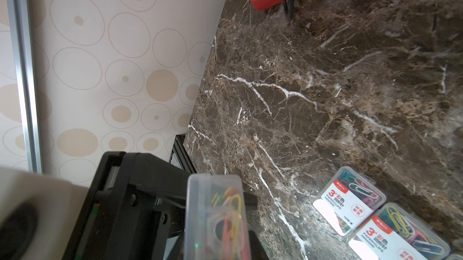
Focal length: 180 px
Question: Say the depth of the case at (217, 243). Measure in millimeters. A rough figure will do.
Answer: 69mm

